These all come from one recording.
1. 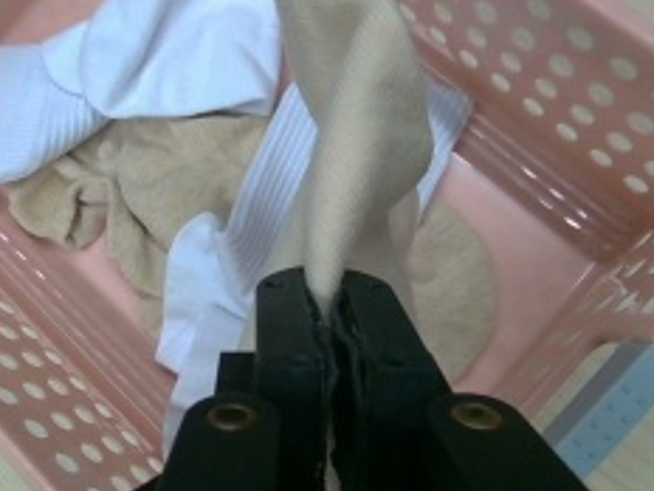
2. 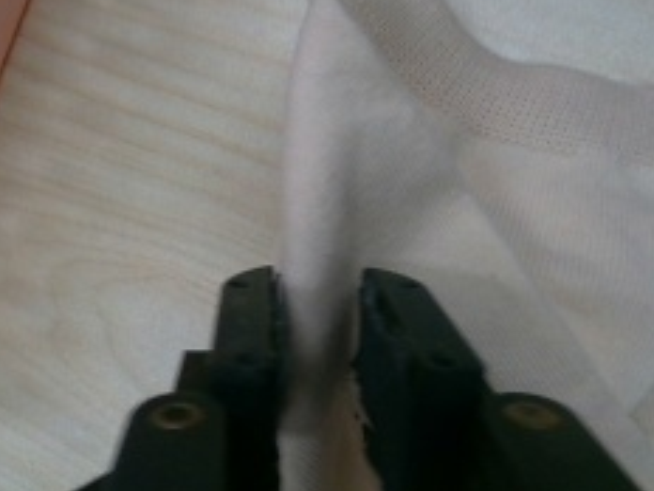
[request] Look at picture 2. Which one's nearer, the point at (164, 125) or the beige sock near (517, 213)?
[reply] the beige sock near (517, 213)
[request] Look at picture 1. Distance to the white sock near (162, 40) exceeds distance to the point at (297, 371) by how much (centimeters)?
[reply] approx. 17.3 cm
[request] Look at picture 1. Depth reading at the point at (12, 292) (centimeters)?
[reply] approx. 25.4 cm
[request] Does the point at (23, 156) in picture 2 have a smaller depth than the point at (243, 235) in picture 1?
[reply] yes
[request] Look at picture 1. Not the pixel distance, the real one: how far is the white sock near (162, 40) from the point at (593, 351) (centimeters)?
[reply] approx. 19.7 cm
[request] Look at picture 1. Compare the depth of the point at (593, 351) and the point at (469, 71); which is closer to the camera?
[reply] the point at (593, 351)
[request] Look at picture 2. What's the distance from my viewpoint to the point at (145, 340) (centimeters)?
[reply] approx. 13.9 cm
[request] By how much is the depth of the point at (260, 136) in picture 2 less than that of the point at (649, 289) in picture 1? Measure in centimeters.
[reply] 5.0 cm
